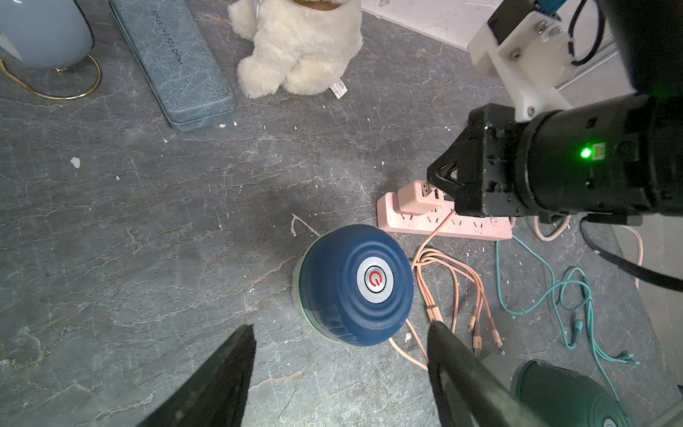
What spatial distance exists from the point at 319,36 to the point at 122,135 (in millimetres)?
223

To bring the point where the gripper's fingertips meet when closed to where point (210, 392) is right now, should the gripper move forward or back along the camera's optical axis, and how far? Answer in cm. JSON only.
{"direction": "back", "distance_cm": 3.4}

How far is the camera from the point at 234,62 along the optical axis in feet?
1.008

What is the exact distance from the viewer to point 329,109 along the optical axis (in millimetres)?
344

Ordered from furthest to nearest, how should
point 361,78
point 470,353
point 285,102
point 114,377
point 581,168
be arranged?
1. point 361,78
2. point 285,102
3. point 114,377
4. point 581,168
5. point 470,353

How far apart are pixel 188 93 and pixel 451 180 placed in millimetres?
273

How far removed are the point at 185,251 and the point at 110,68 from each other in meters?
0.200

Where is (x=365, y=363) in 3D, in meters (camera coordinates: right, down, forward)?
(0.027, 0.162, 0.260)

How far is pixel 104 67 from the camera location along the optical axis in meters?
0.248

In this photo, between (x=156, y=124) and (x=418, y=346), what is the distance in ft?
1.234

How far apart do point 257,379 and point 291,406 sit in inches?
1.62

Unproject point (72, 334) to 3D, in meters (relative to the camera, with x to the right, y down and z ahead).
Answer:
(-0.207, 0.095, 0.185)

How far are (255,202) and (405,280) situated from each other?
0.177 metres

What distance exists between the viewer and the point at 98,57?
9.77 inches

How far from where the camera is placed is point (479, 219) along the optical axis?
0.349m

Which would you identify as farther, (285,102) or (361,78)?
(361,78)

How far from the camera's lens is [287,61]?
0.916 feet

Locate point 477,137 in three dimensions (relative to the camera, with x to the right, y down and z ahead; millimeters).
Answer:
(92, -42, 161)

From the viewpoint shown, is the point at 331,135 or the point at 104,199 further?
the point at 331,135

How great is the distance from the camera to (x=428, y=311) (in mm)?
303

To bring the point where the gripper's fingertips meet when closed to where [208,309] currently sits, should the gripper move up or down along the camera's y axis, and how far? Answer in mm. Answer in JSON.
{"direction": "down", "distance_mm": 41}

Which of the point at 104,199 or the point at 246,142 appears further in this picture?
the point at 246,142

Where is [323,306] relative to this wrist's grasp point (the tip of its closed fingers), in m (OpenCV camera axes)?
(-0.012, 0.014, 0.065)

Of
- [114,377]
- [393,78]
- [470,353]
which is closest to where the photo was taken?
[470,353]

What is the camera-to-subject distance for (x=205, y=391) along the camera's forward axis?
0.198 ft

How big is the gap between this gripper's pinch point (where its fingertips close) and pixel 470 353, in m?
0.047

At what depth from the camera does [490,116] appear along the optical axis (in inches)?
6.04
